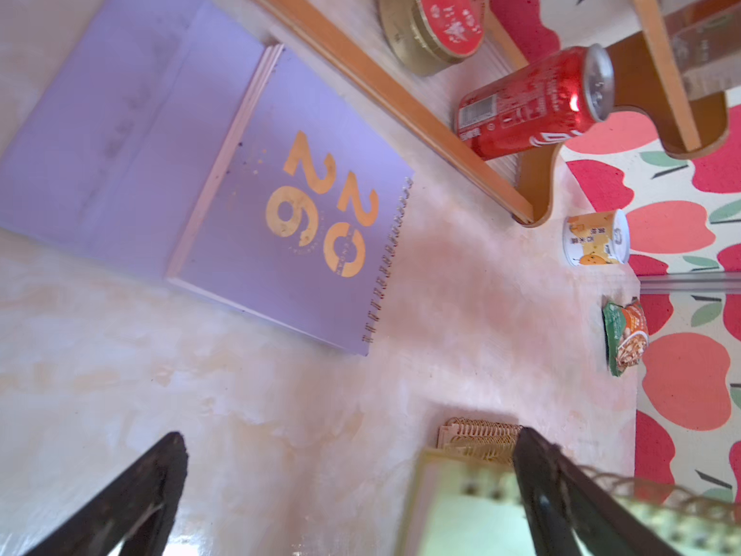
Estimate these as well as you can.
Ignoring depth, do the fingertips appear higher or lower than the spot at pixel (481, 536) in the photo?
Higher.

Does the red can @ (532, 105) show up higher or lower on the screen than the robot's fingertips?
Higher.

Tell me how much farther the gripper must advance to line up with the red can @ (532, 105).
22.1 cm.

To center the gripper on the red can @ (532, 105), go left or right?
Right.

